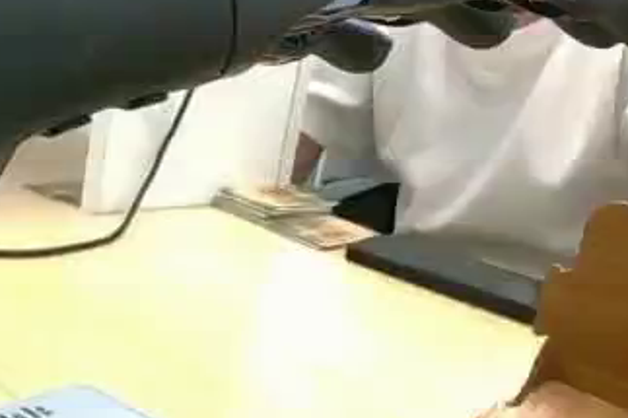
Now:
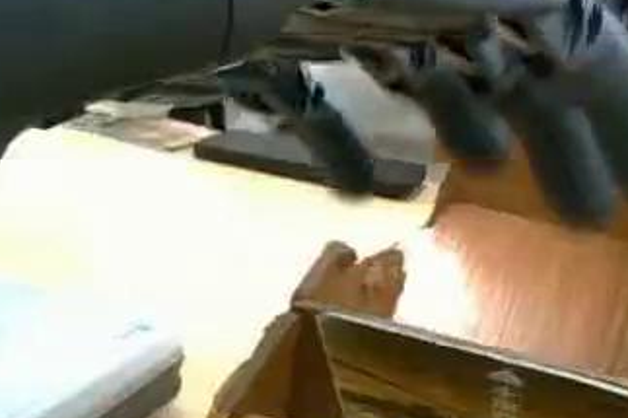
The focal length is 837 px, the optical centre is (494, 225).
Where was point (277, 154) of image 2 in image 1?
[425, 265]
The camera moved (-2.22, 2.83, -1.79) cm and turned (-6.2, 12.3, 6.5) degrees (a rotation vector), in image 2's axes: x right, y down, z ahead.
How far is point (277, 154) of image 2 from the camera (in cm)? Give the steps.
Match in image 1: (425, 265)
Lens distortion: small
Corrected for the turn = (425, 265) rotated by (6.2, -12.3, -6.5) degrees = (238, 192)
Parallax in x = 238 − 277 = -39 px
Pixels from centre = 238 − 494 = -256 px
Depth = (focal length × move right − pixels from centre × move ahead) / parallax = (837 × (-2.22) − (-256) × (-1.79)) / (-39) = (-1858.14 − 458.24) / (-39) = -2316.38 / (-39) = 59.4 cm
